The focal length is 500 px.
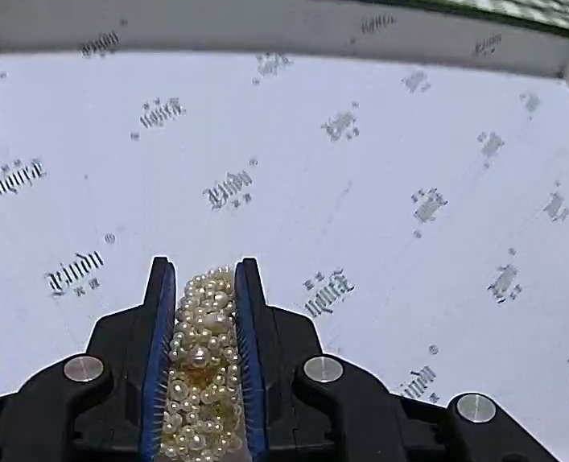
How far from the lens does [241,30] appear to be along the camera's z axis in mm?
203

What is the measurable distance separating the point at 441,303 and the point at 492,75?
0.499 feet

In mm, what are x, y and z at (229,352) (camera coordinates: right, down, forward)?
(-12, 29, 117)

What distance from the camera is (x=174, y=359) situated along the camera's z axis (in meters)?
0.115

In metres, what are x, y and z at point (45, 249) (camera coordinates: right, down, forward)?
(-0.072, 0.007, 0.139)

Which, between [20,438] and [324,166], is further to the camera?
[324,166]

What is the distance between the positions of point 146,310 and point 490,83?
8.87 inches

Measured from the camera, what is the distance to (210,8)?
0.190 meters

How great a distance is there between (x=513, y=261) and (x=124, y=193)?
0.148m

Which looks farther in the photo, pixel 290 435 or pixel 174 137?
pixel 174 137

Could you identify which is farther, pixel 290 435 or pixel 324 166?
pixel 324 166

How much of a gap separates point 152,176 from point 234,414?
86mm

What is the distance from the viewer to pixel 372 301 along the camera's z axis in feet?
0.522

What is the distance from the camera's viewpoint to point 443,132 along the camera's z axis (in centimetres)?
21.3

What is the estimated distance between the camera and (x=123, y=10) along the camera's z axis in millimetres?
180

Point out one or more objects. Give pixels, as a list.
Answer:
- pearl bracelet [204,362]

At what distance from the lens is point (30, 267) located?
0.134 meters

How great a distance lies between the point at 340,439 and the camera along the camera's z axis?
71 mm
